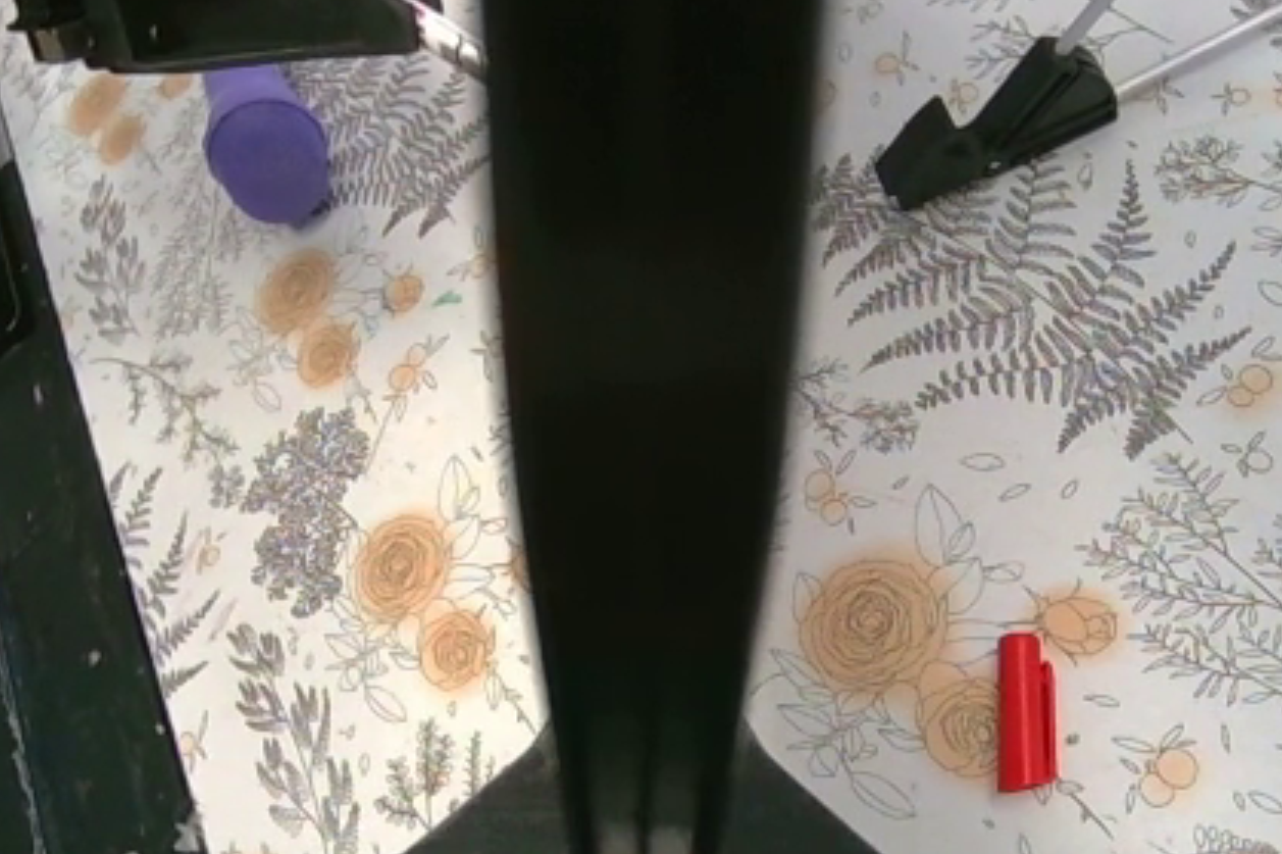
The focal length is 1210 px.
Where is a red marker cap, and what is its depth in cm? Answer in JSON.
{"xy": [1026, 690], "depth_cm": 31.5}
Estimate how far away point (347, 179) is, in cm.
50.8
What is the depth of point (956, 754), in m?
0.324
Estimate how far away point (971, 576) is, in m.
0.340
